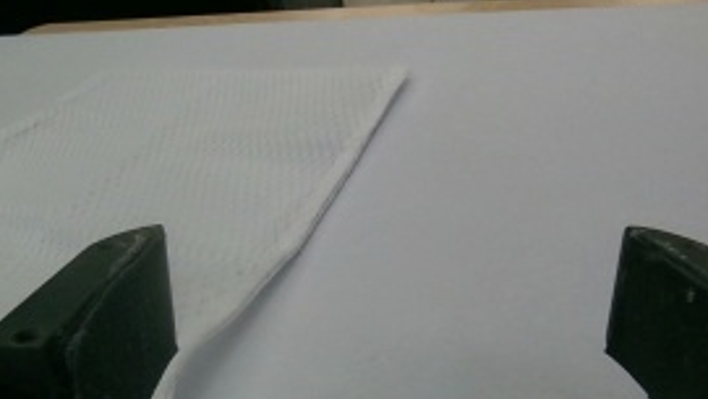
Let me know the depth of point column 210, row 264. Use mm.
264 mm.

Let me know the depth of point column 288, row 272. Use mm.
251 mm.

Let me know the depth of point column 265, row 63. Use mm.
463 mm.

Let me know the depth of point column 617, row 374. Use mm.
178 mm.

